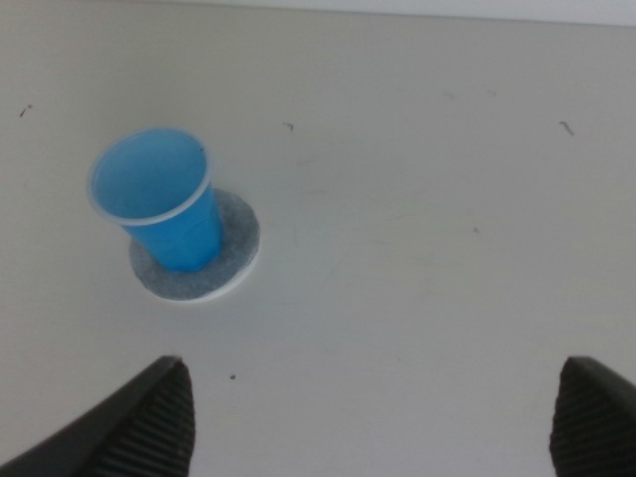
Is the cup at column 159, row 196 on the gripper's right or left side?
Left.
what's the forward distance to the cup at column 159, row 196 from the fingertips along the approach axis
Approximately 25.0 cm.
